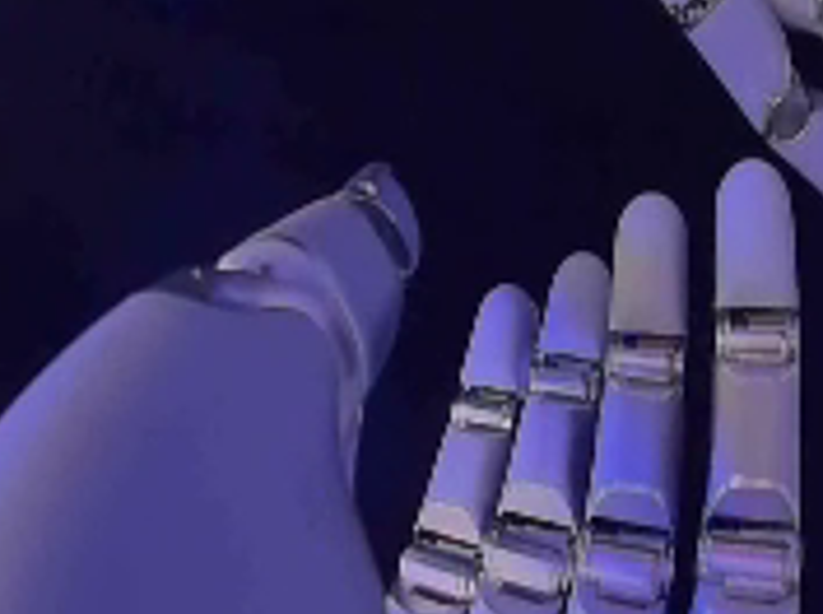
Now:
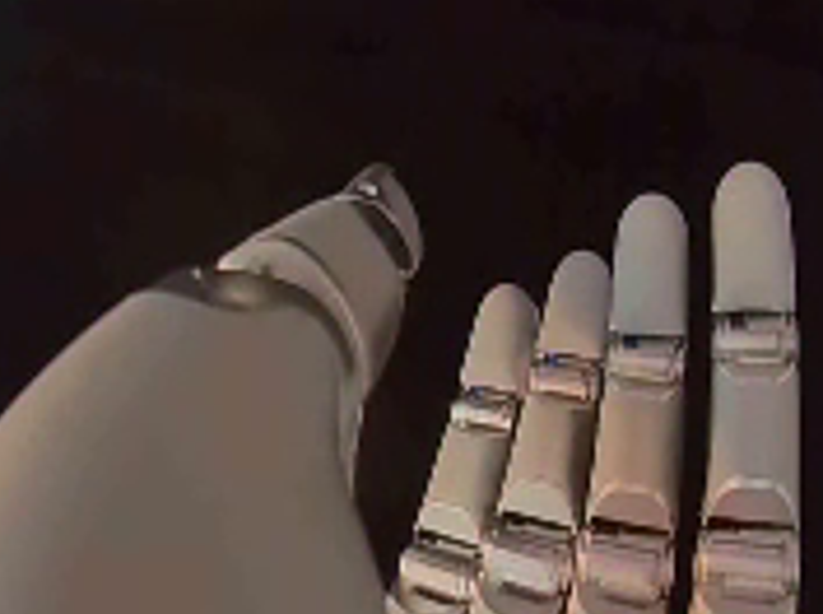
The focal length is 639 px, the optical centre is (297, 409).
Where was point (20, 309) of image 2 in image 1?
[27, 276]
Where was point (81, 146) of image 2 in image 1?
[89, 117]
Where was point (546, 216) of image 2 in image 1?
[542, 215]
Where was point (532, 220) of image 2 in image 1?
[528, 219]
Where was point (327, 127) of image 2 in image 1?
[332, 108]
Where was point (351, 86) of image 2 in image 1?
[356, 68]
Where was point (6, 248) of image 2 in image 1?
[13, 216]
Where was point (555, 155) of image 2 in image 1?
[554, 145]
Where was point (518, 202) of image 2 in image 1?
[517, 189]
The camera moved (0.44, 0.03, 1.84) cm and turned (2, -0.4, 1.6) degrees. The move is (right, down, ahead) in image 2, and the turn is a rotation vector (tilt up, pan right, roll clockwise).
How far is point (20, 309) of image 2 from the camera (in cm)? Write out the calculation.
Same point in image 1: (27, 276)
Lens distortion: too large to triangulate
Depth by eye ≈ 75.5 cm
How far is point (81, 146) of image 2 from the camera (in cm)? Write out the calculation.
Same point in image 1: (89, 117)
Lens distortion: too large to triangulate
Depth by eye ≈ 77.3 cm
